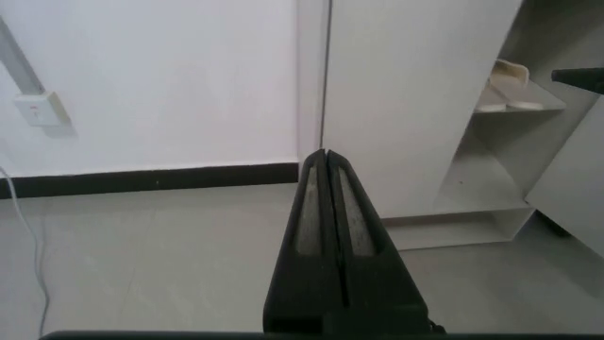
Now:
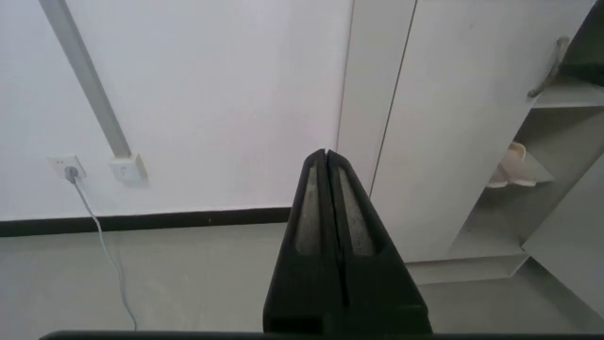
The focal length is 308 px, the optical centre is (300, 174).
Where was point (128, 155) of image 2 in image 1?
[40, 91]
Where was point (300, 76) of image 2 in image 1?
out of view
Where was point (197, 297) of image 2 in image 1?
[129, 269]
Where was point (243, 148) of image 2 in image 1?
[180, 84]
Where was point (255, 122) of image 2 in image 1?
[190, 46]
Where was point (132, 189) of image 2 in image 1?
[55, 140]
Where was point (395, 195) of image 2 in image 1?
[351, 102]
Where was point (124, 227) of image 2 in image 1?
[53, 191]
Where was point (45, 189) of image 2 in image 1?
out of view
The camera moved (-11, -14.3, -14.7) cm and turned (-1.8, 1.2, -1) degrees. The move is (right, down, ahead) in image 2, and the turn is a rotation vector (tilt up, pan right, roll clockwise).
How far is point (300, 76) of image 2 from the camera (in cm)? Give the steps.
Same point in image 1: out of view, so can't triangulate
Depth by eye ≈ 65.0 cm
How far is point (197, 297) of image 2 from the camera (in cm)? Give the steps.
Same point in image 1: (129, 269)
Lens distortion: small
Corrected for the turn = (129, 269) rotated by (1.8, -1.2, 1) degrees = (120, 257)
Parallax in x = 120 - 197 = -77 px
Pixels from centre = 120 - 300 = -180 px
Depth = (focal length × move right - pixels from centre × move ahead) / parallax = (308 × (-11) - (-180) × (-14.7)) / (-77) = (-3388 - 2646) / (-77) = -6034 / (-77) = 78.4 cm
